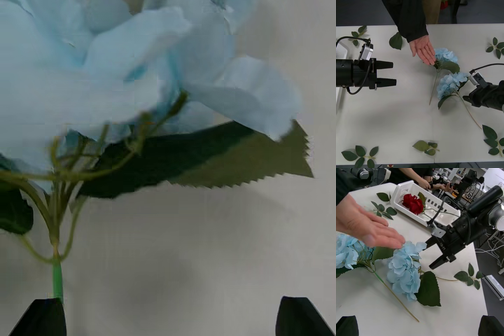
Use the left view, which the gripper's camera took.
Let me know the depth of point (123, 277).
14.3 centimetres

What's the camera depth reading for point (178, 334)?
13.9 centimetres

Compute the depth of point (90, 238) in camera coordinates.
14.7 centimetres

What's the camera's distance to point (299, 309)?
9.0 centimetres

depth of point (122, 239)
14.7 centimetres

